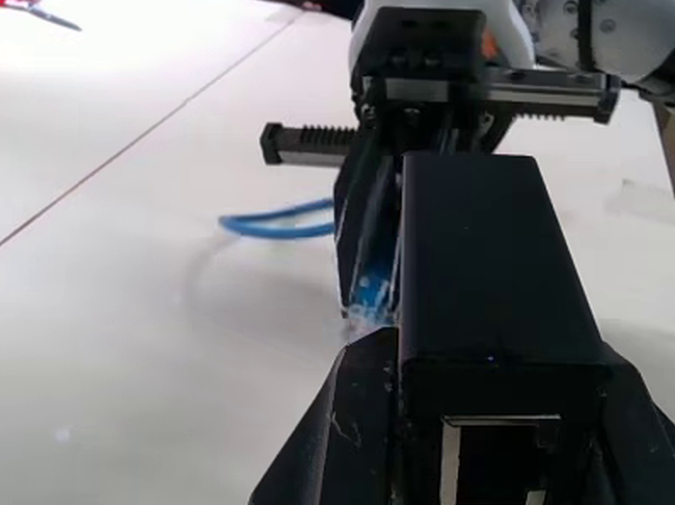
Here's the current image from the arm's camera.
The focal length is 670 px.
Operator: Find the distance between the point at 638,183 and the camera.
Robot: 496 mm
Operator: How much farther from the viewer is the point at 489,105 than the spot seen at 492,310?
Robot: 140 mm
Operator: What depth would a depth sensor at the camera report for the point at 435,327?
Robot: 70 mm
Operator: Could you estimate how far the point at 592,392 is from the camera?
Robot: 65 mm
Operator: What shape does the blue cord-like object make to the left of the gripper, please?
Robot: It makes a narrow, elongated loop.
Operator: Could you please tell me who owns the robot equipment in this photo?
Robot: I can't tell from the photo who owns it.
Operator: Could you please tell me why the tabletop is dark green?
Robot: The tabletop is actually white, not dark green.
